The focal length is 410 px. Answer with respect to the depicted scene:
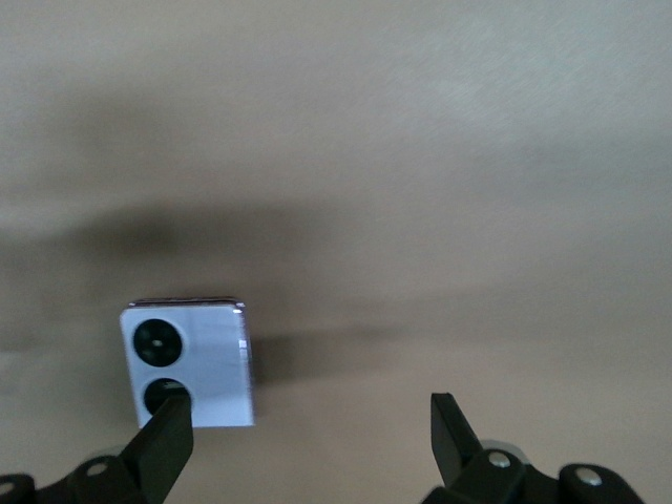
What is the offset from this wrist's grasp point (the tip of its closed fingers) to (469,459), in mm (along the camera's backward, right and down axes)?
(53, 47, -3)

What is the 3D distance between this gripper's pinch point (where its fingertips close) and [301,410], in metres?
0.12

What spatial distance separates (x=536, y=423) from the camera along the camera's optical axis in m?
0.27

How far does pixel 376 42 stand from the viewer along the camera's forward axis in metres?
0.22

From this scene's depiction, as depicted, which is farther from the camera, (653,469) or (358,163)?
(653,469)

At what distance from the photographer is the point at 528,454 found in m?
0.27

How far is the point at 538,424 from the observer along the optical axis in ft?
0.88

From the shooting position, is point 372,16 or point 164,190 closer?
point 372,16

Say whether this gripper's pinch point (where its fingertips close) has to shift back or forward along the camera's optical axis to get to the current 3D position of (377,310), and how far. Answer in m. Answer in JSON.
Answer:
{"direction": "forward", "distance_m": 0.089}

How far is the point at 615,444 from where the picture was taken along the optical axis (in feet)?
0.89

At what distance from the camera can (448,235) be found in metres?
0.24

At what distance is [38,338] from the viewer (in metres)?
0.27

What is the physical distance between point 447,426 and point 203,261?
0.18 meters

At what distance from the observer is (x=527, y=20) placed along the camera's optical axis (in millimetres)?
212

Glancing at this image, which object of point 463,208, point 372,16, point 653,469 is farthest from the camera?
point 653,469

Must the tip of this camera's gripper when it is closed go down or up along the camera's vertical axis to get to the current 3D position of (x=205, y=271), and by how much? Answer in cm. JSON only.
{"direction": "up", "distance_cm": 4.9}

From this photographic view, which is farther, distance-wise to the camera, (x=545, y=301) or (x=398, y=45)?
(x=545, y=301)

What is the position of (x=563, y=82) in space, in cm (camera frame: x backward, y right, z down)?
(-21.9, 12.2, -9.3)

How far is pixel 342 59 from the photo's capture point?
21.9 cm

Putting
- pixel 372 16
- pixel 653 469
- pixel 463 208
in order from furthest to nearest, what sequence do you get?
pixel 653 469
pixel 463 208
pixel 372 16

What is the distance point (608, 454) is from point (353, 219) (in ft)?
0.77

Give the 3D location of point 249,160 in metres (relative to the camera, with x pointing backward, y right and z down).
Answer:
(-0.234, -0.051, -0.054)

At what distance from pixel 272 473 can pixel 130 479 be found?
0.21 meters

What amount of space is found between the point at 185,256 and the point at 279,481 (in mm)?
172

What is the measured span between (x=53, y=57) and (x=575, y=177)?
302 mm

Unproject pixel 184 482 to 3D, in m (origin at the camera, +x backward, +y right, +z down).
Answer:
(-0.289, -0.111, 0.164)
